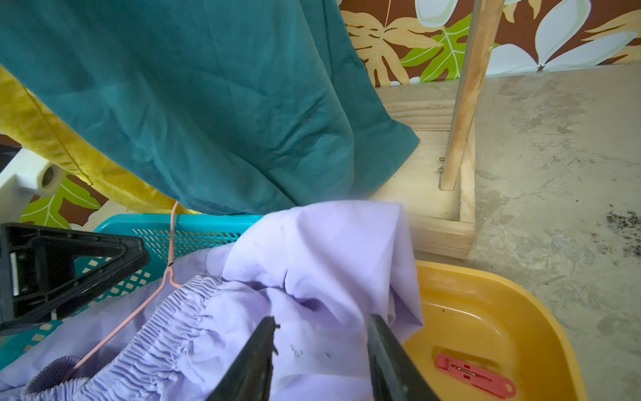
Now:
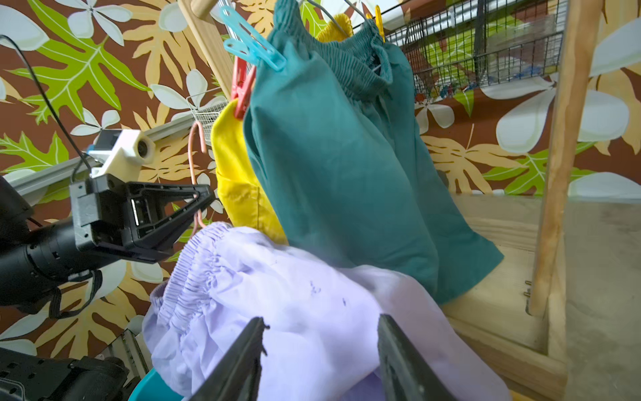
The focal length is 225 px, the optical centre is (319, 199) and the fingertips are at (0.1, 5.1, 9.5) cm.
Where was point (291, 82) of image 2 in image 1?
out of view
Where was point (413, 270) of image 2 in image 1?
[322, 155]
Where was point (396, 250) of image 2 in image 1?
[295, 126]
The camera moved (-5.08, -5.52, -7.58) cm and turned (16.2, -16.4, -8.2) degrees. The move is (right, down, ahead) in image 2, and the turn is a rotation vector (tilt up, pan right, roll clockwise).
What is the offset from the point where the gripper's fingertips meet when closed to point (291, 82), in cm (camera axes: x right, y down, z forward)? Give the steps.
In image 1: out of view, so can't triangulate
Estimated depth ≈ 16.5 cm
Right of the camera ≈ -2.0 cm
Down from the camera ≈ -8.0 cm
From the fingertips = (right, down, depth) - fingertips = (-2.0, -8.0, 16.5) - (0.1, 5.1, 9.5) = (-2.1, -13.1, 7.0) cm
If I closed now, would that point be between the fingertips? no
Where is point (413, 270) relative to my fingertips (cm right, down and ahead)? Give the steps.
In image 1: (322, 155)
Lens distortion: small, but non-square pixels can throw off triangulation
Estimated depth ≈ 27.8 cm
Right of the camera ≈ 11.7 cm
Down from the camera ≈ 8.1 cm
From the fingertips = (right, down, depth) - fingertips = (11.7, 8.1, 27.8) - (0.1, 5.1, 9.5) = (11.6, 3.0, 18.3) cm
If I closed now, would that point be between the fingertips? no
